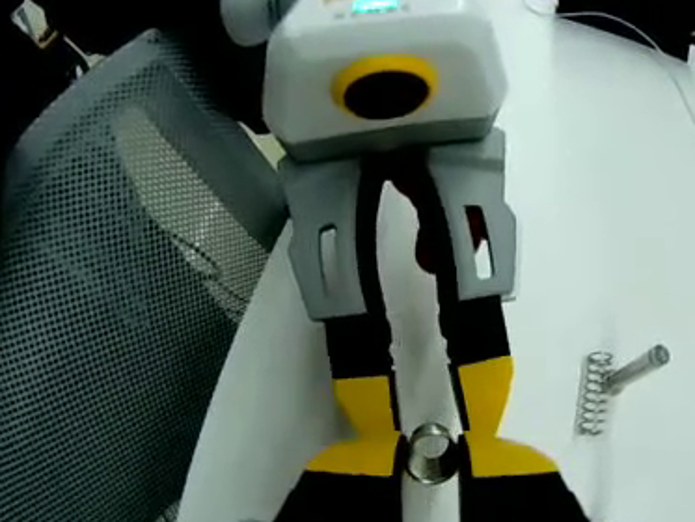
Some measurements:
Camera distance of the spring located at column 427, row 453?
10.9 centimeters

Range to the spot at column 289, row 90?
9.5 centimeters

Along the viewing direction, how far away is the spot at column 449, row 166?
13.5 centimeters

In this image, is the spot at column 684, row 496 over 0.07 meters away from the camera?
yes

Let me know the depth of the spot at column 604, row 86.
34.1 centimeters

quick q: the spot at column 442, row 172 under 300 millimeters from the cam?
yes

